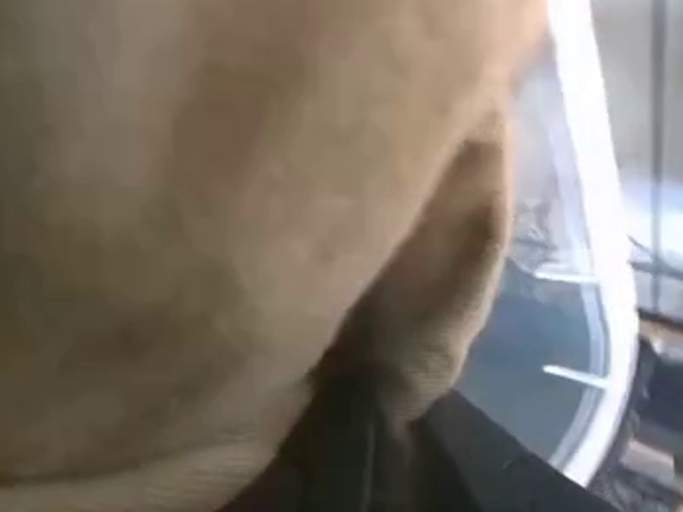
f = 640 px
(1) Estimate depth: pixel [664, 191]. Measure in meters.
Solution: 3.232 meters
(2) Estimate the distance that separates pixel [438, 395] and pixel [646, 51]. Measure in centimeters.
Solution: 288.3 centimeters
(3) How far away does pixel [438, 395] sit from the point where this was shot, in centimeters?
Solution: 9.4 centimeters
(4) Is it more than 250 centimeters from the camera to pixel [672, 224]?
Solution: yes
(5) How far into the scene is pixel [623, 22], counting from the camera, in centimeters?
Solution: 237.0 centimeters
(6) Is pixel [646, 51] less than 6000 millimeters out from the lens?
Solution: yes
